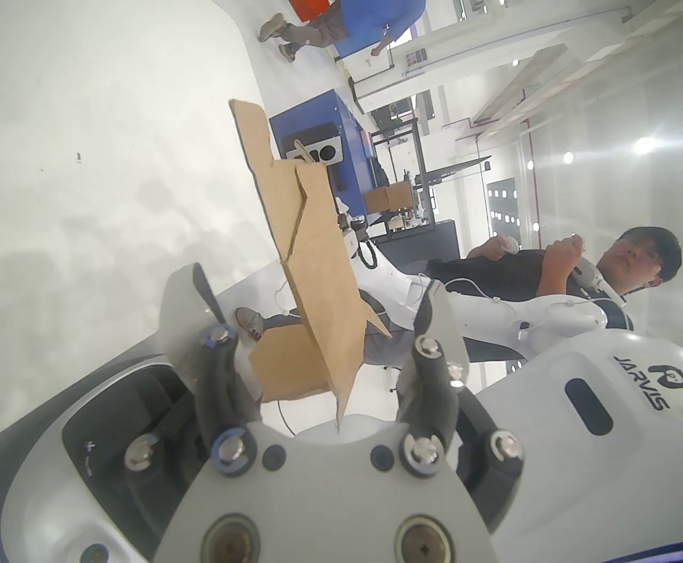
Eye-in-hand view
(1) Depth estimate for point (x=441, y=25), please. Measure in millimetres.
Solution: roughly 5008 mm
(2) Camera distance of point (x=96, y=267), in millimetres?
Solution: roughly 257 mm
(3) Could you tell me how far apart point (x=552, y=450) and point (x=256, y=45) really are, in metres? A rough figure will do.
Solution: roughly 3.02 m
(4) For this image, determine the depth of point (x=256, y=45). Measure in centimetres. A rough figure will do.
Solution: roughly 209 cm
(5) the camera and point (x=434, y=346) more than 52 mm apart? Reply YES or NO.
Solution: YES
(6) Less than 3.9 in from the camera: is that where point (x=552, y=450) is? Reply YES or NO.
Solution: NO
